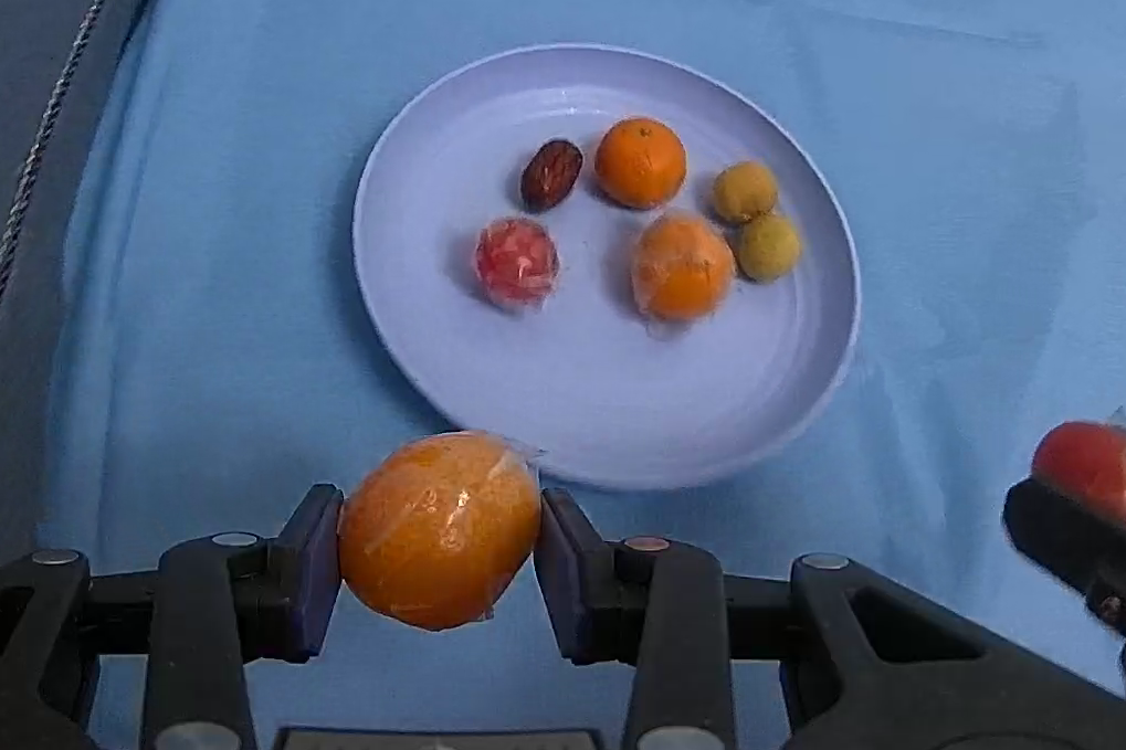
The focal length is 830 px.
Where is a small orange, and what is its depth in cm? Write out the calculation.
Location: (643, 164)
Opposite edges: (608, 130), (673, 196)
Size in the image = √((673 - 608)² + (196 - 130)²) = 93 px
Actual size ≈ 3.8 cm
Depth = focal length · actual size / size in the image = 830 · 3.8 / 93 = 33.9 cm
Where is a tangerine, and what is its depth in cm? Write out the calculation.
Location: (680, 273)
Opposite edges: (672, 320), (693, 215)
Size in the image = √((693 - 672)² + (320 - 215)²) = 107 px
Actual size ≈ 3.9 cm
Depth = focal length · actual size / size in the image = 830 · 3.9 / 107 = 30.3 cm
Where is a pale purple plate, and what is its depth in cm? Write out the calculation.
Location: (619, 403)
Opposite edges: (379, 140), (834, 388)
Size in the image = √((834 - 379)² + (388 - 140)²) = 518 px
Actual size ≈ 20.0 cm
Depth = focal length · actual size / size in the image = 830 · 20.0 / 518 = 32.0 cm
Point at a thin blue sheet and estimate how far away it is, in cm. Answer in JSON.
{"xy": [1073, 239], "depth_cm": 34.1}
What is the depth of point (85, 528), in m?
0.255
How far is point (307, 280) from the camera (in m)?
0.317
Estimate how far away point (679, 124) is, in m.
0.351
